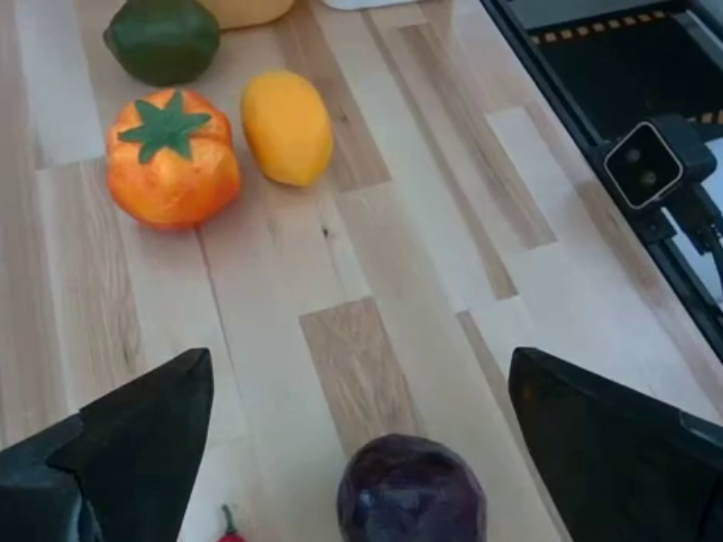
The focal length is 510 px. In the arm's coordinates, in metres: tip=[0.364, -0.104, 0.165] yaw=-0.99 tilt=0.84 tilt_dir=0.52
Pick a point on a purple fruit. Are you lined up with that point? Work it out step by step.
Purple fruit: pixel (413, 500)
Spot straight below the gripper: (314, 479)
Offset right in the picture ≈ 0.037 m
Offset up in the picture ≈ -0.015 m
Picture right, in the arm's axes = (cos(yaw), sin(yaw)) = (cos(-0.99), sin(-0.99)) = (0.549, -0.836)
Picture up, in the arm's axes = (-sin(yaw), cos(yaw)) = (0.836, 0.549)
Move = offset right · picture right + offset up · picture up = 0.037 · (0.549, -0.836) + (-0.015) · (0.836, 0.549) = (0.008, -0.039) m
Target = tip + move = (0.364, -0.104) + (0.008, -0.039) = (0.372, -0.143) m
Distance to move = √(0.008² + (-0.039)²) = 0.040 m
Lined up (within 0.02 m)? 0.040 ≥ 0.02, so no
